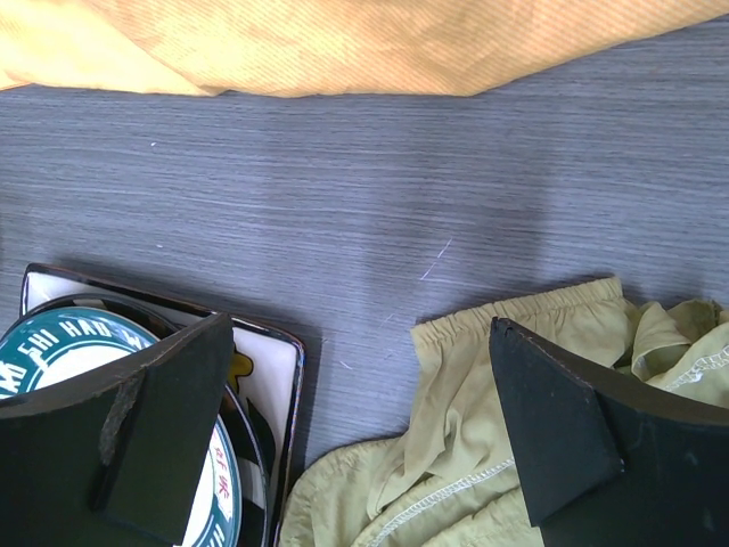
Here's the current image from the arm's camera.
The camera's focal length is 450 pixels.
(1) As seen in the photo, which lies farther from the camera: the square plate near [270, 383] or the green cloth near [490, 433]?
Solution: the square plate
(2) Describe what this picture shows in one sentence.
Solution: A black two-fingered gripper is above a dark grey wood-grain surface with an orange-yellow cloth, a crumpled olive-green fabric item, and a stack of a square dish with round pieces on it.
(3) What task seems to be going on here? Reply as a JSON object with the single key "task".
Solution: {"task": "handling fabric items and dishes on a table with a gripper"}
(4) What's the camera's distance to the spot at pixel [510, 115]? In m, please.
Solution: about 0.218 m
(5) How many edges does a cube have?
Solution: A cube has 12 edges.
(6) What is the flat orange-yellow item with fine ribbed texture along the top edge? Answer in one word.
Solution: Cloth
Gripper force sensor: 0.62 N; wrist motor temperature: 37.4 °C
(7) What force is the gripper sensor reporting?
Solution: It reads 0.62 N.
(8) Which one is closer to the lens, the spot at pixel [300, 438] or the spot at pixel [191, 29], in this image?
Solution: the spot at pixel [191, 29]
